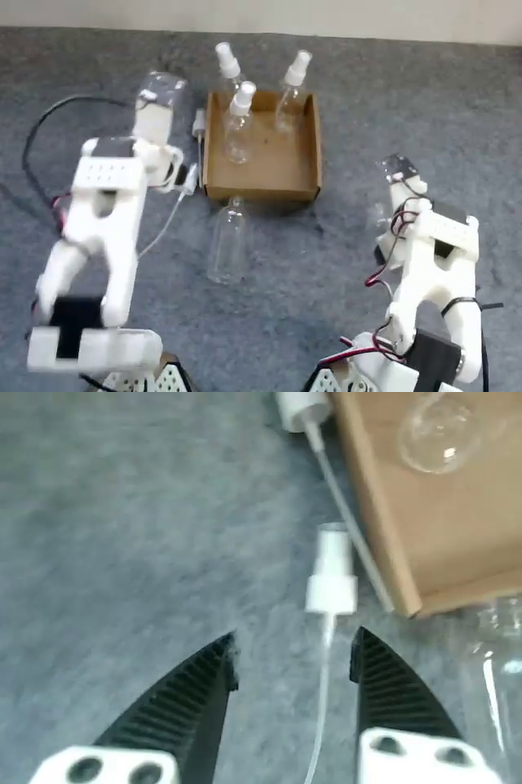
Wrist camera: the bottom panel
What's the depth to the point at [107, 489], in inches?
=> 8.0 inches
Now find how far the point at [216, 542] is from the cardboard box near [408, 531]. Measure in inches.
=> 3.8 inches
Camera distance of the point at [478, 668], in inches?
=> 7.0 inches
what is distance of the cardboard box near [408, 531] to the camera
Measure in inches.
=> 7.0 inches
What's the length of the vector from the point at [107, 489] to the point at [491, 629], in inches?
=> 8.2 inches
Compute the depth of the point at [491, 629] in camera coordinates. Measure in inches.
=> 6.9 inches
How far from the camera would you say the point at [216, 542] is, in inches?
=> 7.6 inches
I want to know how far the point at [287, 568] is from the camera. Measure in inches.
=> 7.4 inches
